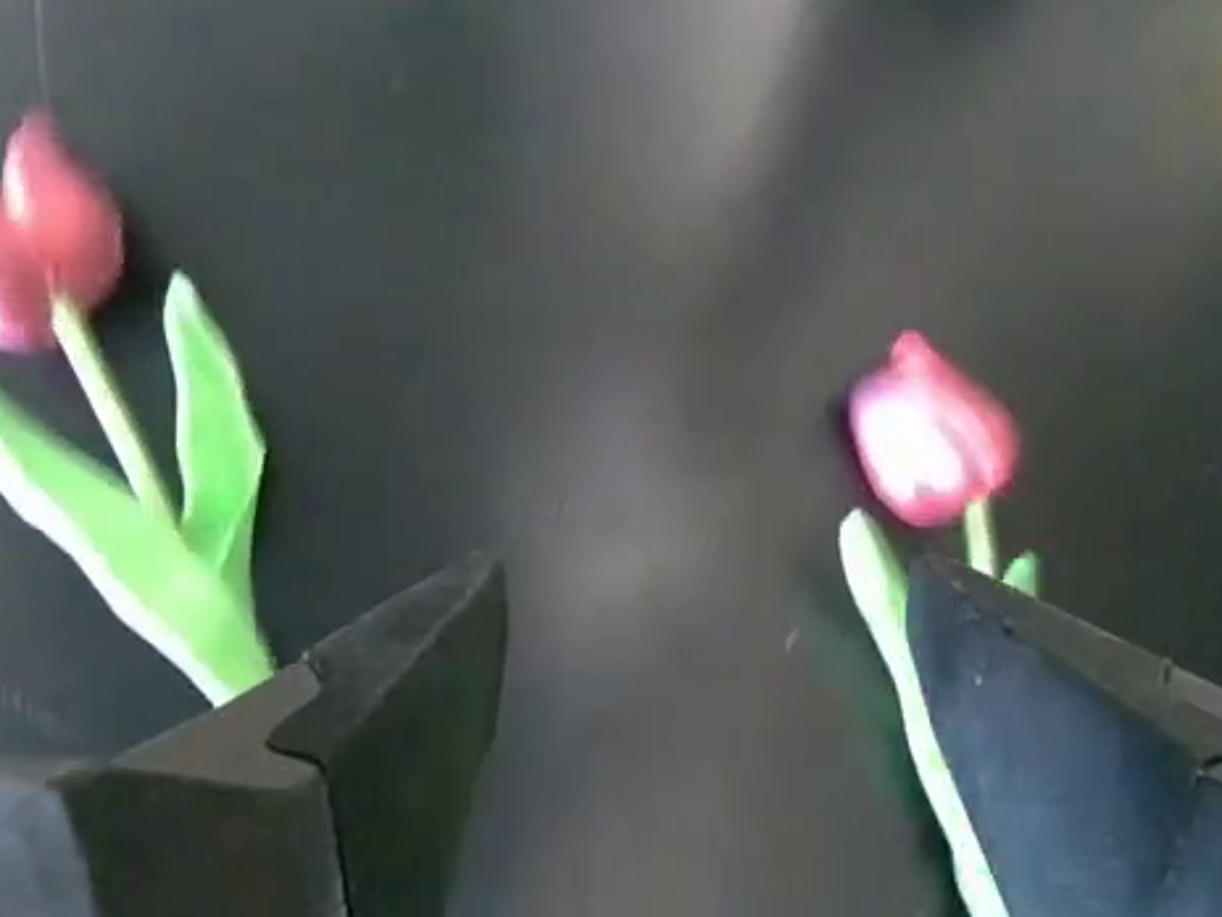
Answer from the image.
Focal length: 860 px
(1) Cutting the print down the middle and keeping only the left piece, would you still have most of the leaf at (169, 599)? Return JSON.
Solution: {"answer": "yes"}
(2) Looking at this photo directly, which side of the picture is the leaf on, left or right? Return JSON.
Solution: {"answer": "left"}
